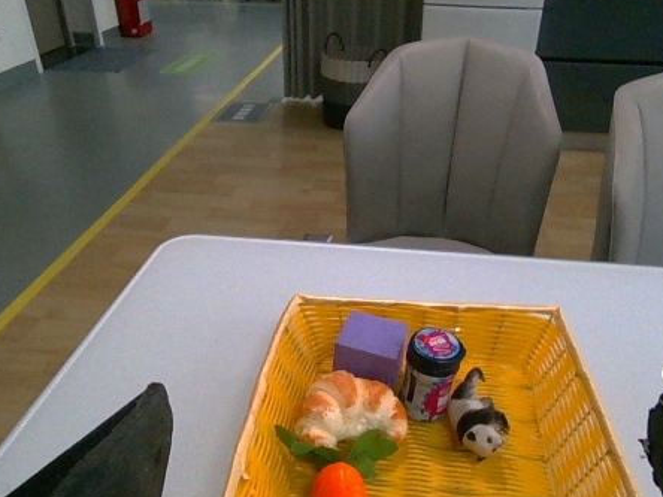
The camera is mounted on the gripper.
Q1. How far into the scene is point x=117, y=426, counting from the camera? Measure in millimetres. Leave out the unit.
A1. 86

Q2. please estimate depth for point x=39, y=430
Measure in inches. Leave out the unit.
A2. 21.9

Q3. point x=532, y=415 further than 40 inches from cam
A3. No

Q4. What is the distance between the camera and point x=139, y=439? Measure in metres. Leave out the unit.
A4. 0.086

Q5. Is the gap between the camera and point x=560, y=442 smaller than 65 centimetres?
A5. Yes

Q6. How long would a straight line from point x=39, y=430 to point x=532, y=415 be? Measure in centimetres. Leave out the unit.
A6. 46.4

